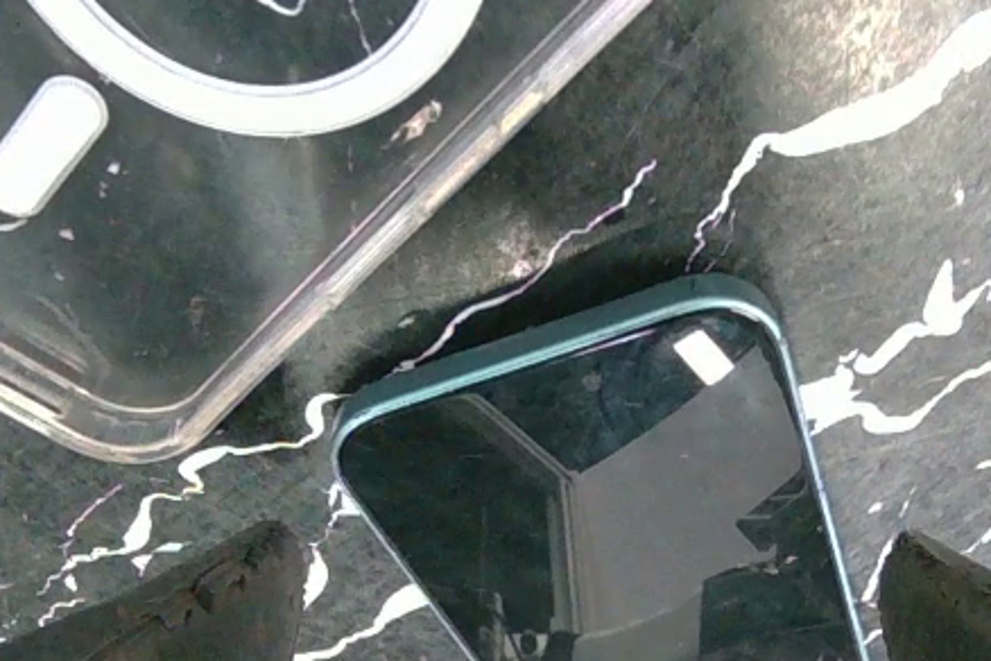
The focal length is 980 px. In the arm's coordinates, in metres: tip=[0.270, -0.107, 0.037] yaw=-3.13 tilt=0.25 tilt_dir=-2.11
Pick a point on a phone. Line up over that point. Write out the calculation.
Phone: pixel (575, 469)
Where the gripper would land: (577, 498)
Gap right in the picture ≈ 0.000 m
Gap up in the picture ≈ 0.006 m
Picture right, in the arm's axes = (cos(yaw), sin(yaw)) = (cos(-3.13), sin(-3.13)) = (-1.000, -0.012)
Picture up, in the arm's axes = (-sin(yaw), cos(yaw)) = (0.012, -1.000)
Move = gap right × picture right + gap up × picture up = 0.000 × (-1.000, -0.012) + 0.006 × (0.012, -1.000) = (0.000, -0.006) m
Target = tip + move = (0.270, -0.107) + (0.000, -0.006) = (0.270, -0.113) m
Distance to move = √(0.000² + (-0.006)²) = 0.006 m
Already lined up (within 0.02 m)? 0.006 < 0.02, so yes
